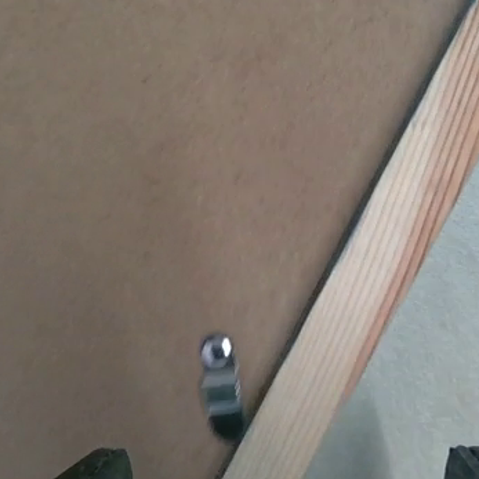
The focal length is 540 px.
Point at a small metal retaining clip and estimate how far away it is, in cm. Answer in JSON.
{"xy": [220, 388], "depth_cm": 12.7}
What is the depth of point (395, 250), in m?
0.117
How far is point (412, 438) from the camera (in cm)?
12.4
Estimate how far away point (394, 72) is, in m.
0.123
